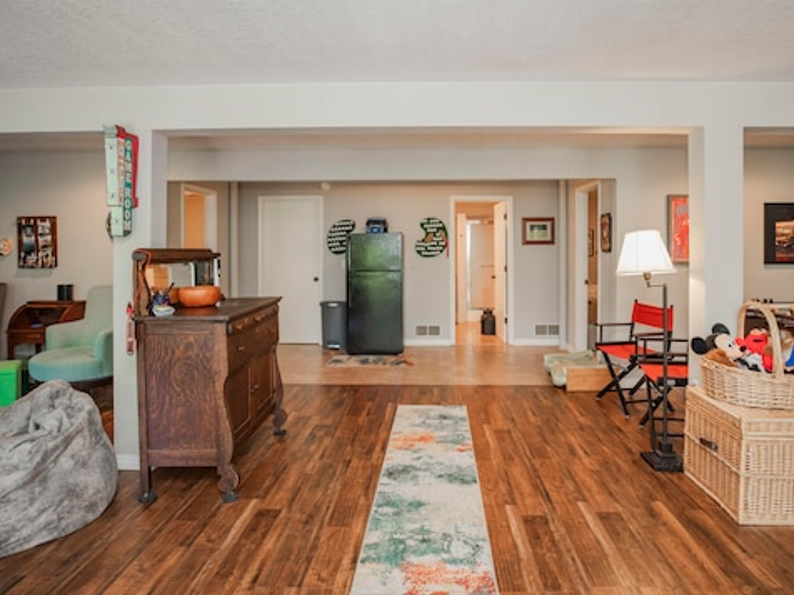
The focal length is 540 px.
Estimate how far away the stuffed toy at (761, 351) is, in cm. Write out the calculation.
Edge pixels: (757, 328), (766, 372)
Physical size ≈ 23.6 cm
Apparent size = sqrt((766 - 757)^2 + (372 - 328)^2) = 45 px
Depth = focal length * physical size / apparent size = 540 * 23.6 / 45 = 283.2 cm
